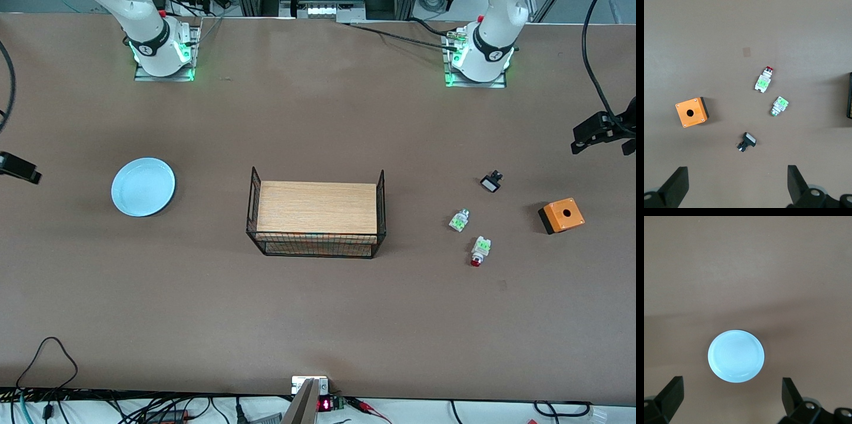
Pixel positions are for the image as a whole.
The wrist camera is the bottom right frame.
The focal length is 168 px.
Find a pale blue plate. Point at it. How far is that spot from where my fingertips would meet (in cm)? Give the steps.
Where the fingertips would meet: at (734, 381), depth: about 16.4 cm
Pale blue plate: at (736, 355), depth: about 56.7 cm
Ahead = object depth - fingertip depth = 56.7 - 16.4 = 40.3 cm
Right of the fingertips: about -2.0 cm
Down from the fingertips: about 5.9 cm
Distance = sqrt(ahead^2 + right^2 + down^2) = sqrt(40.3^2 + (-2.0)^2 + 5.9^2) = 40.8 cm
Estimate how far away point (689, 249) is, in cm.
50.0
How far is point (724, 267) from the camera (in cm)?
51.1
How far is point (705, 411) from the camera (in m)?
0.61
